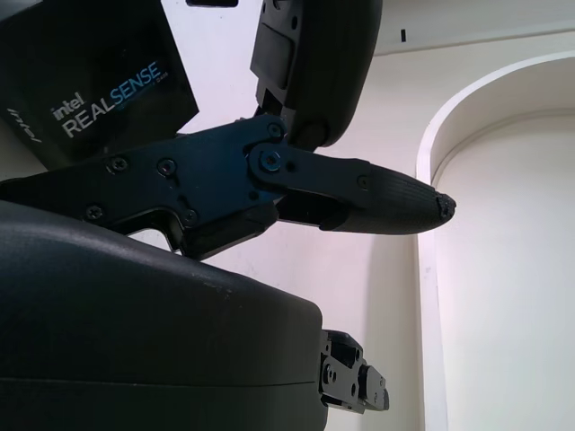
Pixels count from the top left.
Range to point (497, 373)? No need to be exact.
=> 20 in
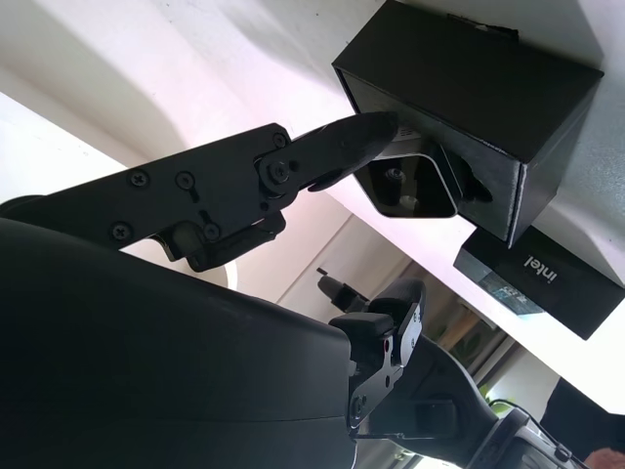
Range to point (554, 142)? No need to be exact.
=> 5 in
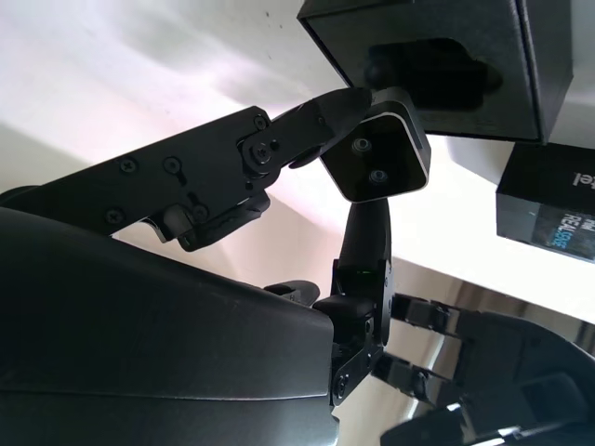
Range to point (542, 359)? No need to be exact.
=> 9 in
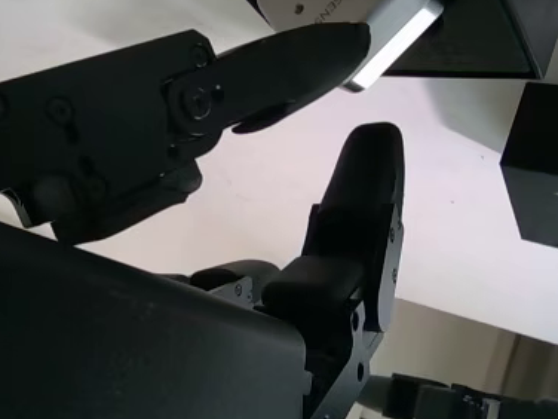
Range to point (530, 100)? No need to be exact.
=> 9 in
